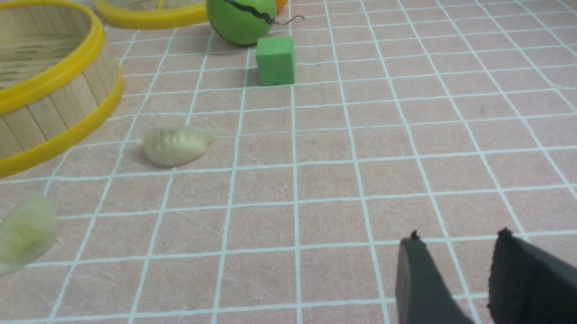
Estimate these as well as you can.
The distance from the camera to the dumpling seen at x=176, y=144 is thirty-three centimetres.
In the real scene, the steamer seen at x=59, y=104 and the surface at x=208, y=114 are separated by twelve centimetres, point to point.
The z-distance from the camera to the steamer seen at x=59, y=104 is thirty-three centimetres.
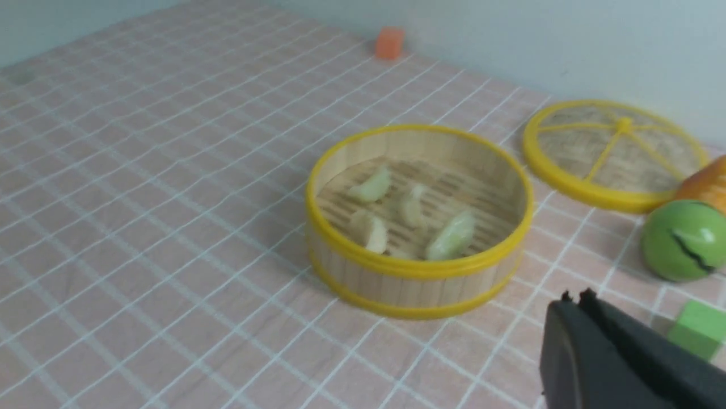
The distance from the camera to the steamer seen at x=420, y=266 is forty-one centimetres.
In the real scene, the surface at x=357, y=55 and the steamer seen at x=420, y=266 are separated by fifty-five centimetres, point to point.
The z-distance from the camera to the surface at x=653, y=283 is forty-nine centimetres.
